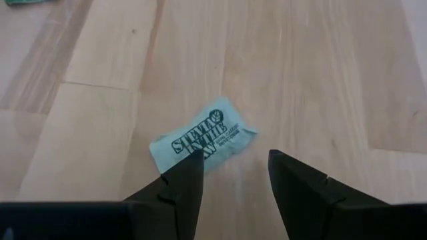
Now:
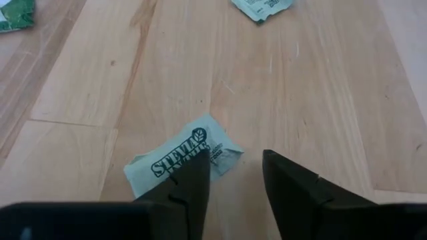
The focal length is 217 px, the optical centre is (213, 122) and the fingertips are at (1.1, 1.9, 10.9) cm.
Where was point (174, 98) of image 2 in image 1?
[191, 65]
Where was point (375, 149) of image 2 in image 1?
[375, 115]
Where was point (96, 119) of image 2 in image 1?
[122, 81]
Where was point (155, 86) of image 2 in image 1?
[173, 53]
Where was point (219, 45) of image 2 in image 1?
[231, 15]
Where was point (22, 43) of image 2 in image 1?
[50, 13]
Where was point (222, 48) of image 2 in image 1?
[234, 17]
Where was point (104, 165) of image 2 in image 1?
[131, 127]
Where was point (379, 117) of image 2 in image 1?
[382, 85]
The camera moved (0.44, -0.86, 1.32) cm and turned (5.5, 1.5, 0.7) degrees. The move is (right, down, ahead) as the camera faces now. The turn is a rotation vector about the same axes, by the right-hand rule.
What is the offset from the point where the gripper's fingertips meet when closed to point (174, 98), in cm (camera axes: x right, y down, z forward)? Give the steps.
Same point in image 1: (191, 65)
Lens distortion: small
Corrected for the turn = (191, 65) rotated by (-5.5, -1.5, -0.7) degrees = (185, 87)
Shift in x = 185 - 174 = 11 px
Pixels from centre = 185 - 213 = -28 px
Depth = (focal length * move right - pixels from centre * move ahead) / shift = (217 * 0.44 - (-28) * 1.32) / 11 = (95.48 - (-36.96)) / 11 = 132.44 / 11 = 12.0 cm
Right of the camera = (x - centre x) * depth / focal length = (174 - 213) * 12.0 / 217 = -2.2 cm
Down from the camera = (y - centre y) * depth / focal length = (98 - 122) * 12.0 / 217 = -1.3 cm
Offset = (right, down, depth) - fingertips = (-2.2, -1.3, 12.0) - (1.1, 1.9, 10.9) = (-3.3, -3.2, 1.1) cm
Between the fingers? no
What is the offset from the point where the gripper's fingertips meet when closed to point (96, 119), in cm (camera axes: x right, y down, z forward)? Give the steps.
Same point in image 1: (122, 81)
Lens distortion: small
Corrected for the turn = (122, 81) rotated by (-5.5, -1.5, -0.7) degrees = (116, 103)
Shift in x = 116 - 96 = 20 px
Pixels from centre = 116 - 213 = -97 px
Depth = (focal length * move right - pixels from centre * move ahead) / shift = (217 * 0.44 - (-97) * 1.32) / 20 = (95.48 - (-128.04)) / 20 = 223.52 / 20 = 11.2 cm
Right of the camera = (x - centre x) * depth / focal length = (96 - 213) * 11.2 / 217 = -6.0 cm
Down from the camera = (y - centre y) * depth / focal length = (119 - 122) * 11.2 / 217 = -0.2 cm
Offset = (right, down, depth) - fingertips = (-6.0, -0.2, 11.2) - (1.1, 1.9, 10.9) = (-7.1, -2.1, 0.3) cm
Between the fingers? no
